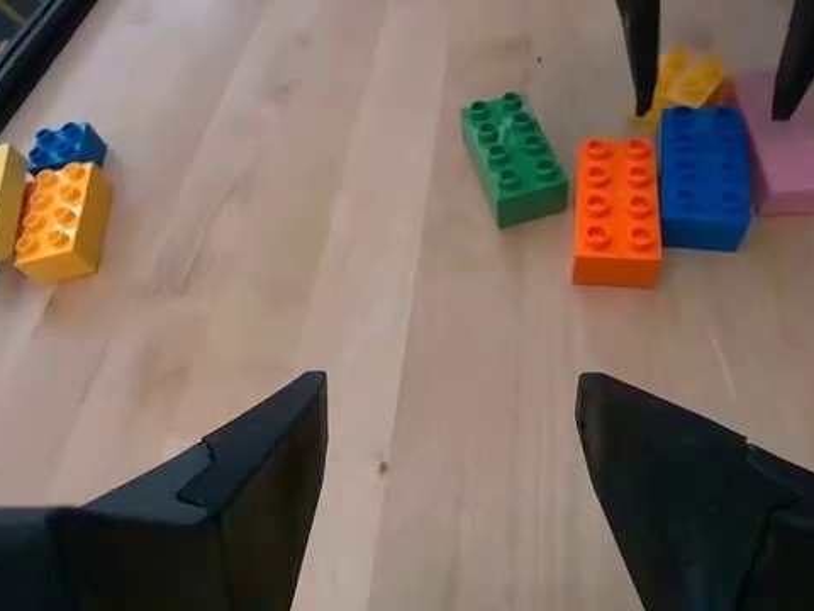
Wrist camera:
Rotating the image by a full turn, which half holds the small orange block near <618, 211>, left or right? Answer: Right.
Using clock directions with 12 straight ahead, is the small yellow block near <66, 197> nearer 3 o'clock or 9 o'clock for someone behind the camera facing the same way? Answer: 9 o'clock.
To wedge a folded napkin into the gap between the small yellow block near <66, 197> and the pink block near <794, 175>, which side of the pink block near <794, 175> should it go against, from the camera's view: right or left? Answer: Left.
If the pink block near <794, 175> had to be moved to sit on the centre marker, should it go left or right? Answer: Left.
